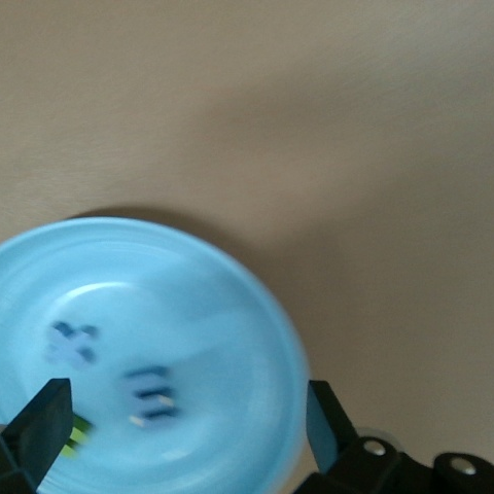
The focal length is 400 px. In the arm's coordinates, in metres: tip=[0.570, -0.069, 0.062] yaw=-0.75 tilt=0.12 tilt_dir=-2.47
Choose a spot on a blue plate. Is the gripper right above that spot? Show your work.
Blue plate: at (180, 354)
Spot straight below the gripper: (197, 340)
Gap right in the picture ≈ -0.010 m
Gap up in the picture ≈ -0.009 m
Picture right, in the arm's axes = (cos(yaw), sin(yaw)) = (cos(-0.75), sin(-0.75)) = (0.732, -0.682)
Picture up, in the arm's axes = (-sin(yaw), cos(yaw)) = (0.682, 0.732)
Move = gap right × picture right + gap up × picture up = -0.010 × (0.732, -0.682) + (-0.009) × (0.682, 0.732) = (-0.013, 0.000) m
New position = tip + move = (0.570, -0.069) + (-0.013, 0.000) = (0.557, -0.069) m
Length of the move = √((-0.013)² + 0.000²) = 0.013 m
Lined up (within 0.02 m)? 0.013 < 0.02, so yes
